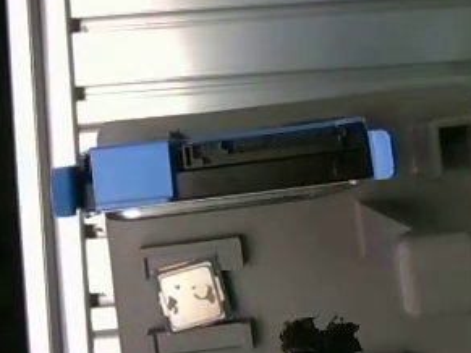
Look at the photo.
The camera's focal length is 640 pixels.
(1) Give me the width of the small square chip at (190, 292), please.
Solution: 3.6 cm
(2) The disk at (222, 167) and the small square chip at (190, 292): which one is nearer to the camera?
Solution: The disk
